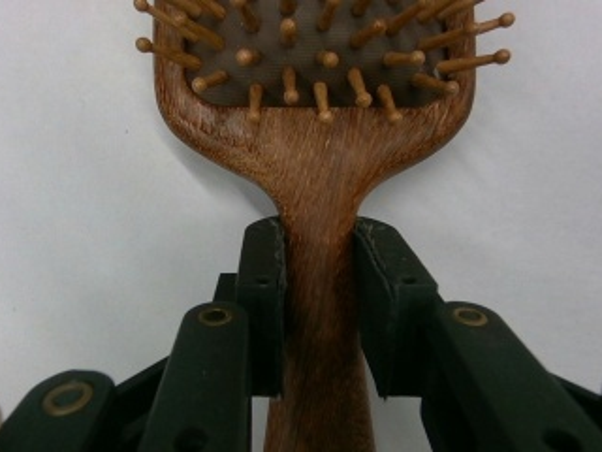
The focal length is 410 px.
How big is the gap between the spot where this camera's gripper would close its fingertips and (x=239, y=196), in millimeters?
26

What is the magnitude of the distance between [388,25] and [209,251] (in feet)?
0.236

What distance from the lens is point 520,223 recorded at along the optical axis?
119 millimetres

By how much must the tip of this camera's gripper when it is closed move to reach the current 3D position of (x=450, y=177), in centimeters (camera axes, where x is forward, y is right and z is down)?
(0.6, 3.9, -2.0)

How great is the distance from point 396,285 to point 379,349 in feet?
0.048

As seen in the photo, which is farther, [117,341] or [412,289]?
[117,341]

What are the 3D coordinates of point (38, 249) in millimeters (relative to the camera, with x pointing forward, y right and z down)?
(113, -75, 7)

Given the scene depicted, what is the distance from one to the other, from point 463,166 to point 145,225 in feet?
0.303

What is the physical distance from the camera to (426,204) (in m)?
0.118

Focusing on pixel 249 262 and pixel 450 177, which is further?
pixel 450 177

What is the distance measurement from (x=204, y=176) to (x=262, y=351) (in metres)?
0.062

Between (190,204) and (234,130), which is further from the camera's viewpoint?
(190,204)

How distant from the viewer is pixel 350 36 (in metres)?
0.084

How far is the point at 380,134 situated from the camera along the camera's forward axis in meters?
0.090

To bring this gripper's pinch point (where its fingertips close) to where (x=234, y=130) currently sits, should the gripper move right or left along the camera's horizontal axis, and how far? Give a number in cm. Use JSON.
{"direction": "left", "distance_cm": 1.8}

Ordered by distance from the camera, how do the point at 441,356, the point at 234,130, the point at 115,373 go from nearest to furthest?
the point at 441,356 → the point at 234,130 → the point at 115,373

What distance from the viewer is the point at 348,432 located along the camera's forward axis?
87mm

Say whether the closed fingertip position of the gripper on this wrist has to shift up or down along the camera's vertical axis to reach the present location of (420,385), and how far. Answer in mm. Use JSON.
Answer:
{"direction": "down", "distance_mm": 22}

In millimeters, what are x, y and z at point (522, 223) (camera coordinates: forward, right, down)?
(119, 63, -1)

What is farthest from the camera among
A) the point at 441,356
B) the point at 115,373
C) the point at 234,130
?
the point at 115,373

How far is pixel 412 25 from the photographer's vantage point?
0.085m

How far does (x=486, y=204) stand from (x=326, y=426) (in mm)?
75

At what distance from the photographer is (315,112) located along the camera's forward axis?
90mm

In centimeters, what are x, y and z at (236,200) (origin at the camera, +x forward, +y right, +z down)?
(11.7, -1.9, -0.7)

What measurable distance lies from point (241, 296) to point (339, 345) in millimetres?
29

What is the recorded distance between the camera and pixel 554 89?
0.401ft

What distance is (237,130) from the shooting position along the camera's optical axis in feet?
0.296
